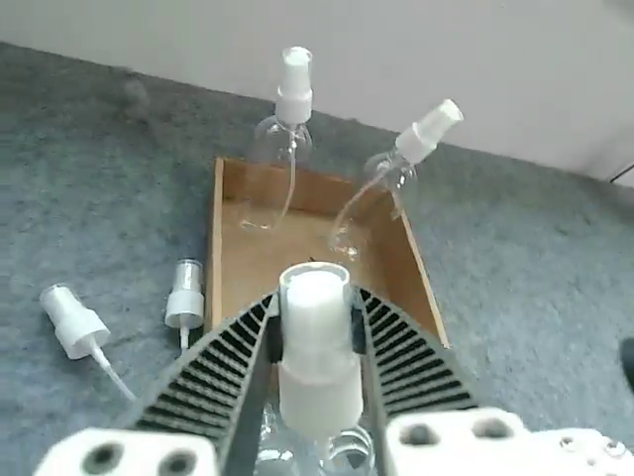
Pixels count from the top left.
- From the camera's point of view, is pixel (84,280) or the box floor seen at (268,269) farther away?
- The box floor seen at (268,269).
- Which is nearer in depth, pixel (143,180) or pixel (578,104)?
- Pixel (143,180).
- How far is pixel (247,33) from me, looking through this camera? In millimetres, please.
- 412 millimetres.
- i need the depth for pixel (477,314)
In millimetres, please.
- 371 millimetres.
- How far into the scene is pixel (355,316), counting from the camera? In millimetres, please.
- 130 millimetres.
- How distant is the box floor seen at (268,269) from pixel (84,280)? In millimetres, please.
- 120 millimetres.
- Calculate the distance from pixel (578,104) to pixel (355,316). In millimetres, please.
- 527 millimetres.
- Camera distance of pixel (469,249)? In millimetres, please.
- 427 millimetres.
